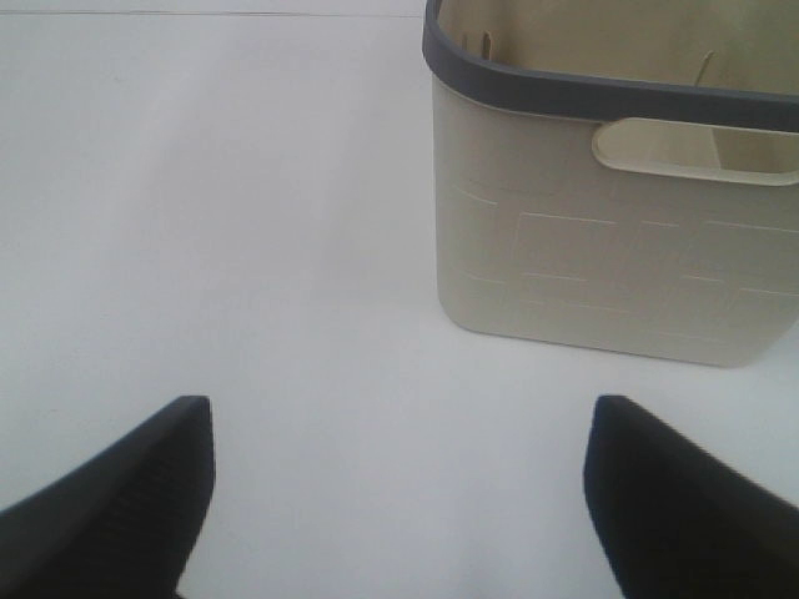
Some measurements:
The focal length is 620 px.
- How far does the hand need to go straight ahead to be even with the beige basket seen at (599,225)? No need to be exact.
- Roughly 20 cm.
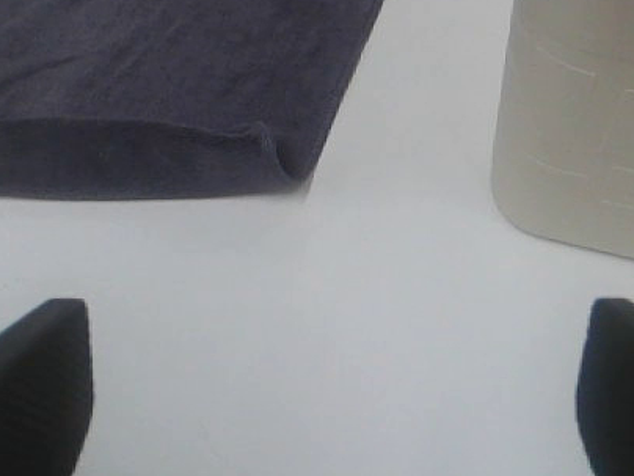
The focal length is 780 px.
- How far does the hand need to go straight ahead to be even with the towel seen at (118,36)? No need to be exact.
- Roughly 41 cm.
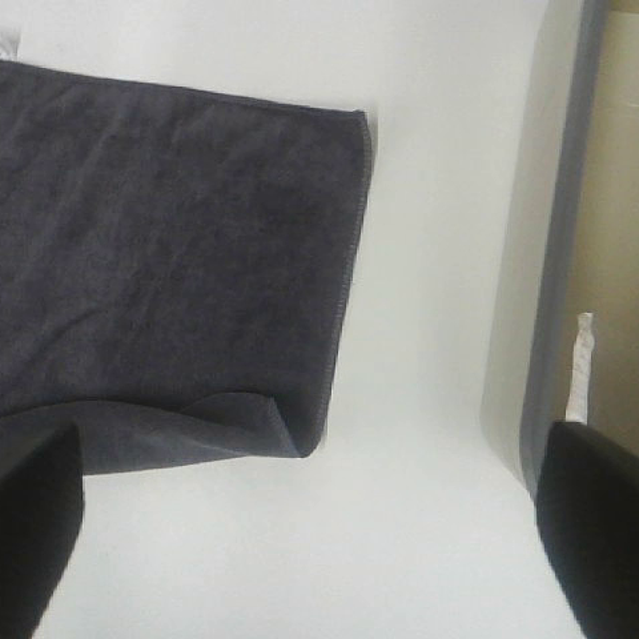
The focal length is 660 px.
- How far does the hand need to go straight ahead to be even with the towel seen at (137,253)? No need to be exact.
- Roughly 36 cm.
